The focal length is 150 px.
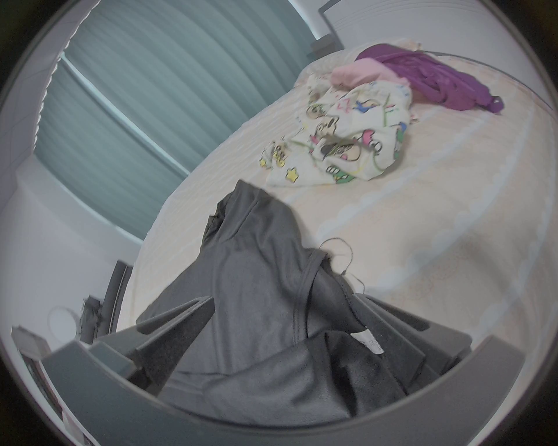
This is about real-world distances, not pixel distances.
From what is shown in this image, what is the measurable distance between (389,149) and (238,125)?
1.48 metres

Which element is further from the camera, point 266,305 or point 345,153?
point 345,153

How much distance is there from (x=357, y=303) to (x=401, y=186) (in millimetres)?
132

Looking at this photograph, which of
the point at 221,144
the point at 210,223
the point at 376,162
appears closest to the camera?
the point at 376,162

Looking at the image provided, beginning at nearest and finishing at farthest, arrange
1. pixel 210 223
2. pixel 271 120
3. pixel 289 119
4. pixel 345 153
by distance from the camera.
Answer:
pixel 345 153
pixel 210 223
pixel 289 119
pixel 271 120

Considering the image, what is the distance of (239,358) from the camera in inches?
4.63

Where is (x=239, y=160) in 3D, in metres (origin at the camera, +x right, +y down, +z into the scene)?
(-0.131, -0.210, 0.475)

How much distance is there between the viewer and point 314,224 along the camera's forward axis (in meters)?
0.17

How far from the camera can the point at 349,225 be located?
14.8cm

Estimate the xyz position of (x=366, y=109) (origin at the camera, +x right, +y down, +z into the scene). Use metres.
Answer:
(0.105, -0.135, 0.137)

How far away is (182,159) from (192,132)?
0.31 metres

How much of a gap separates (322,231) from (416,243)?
93 millimetres

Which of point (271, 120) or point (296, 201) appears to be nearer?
point (296, 201)

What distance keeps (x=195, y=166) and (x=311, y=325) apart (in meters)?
1.74

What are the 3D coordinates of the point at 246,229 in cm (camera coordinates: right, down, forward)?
(-4.5, 1.0, 21.0)

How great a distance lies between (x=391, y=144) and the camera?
4.70 inches

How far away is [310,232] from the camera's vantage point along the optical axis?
172 mm

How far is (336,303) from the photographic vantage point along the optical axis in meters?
0.10

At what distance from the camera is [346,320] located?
95 mm

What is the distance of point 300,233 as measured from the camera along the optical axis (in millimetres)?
164

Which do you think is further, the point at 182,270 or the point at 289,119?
the point at 289,119

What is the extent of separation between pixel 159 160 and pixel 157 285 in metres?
1.53

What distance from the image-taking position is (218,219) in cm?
28.9
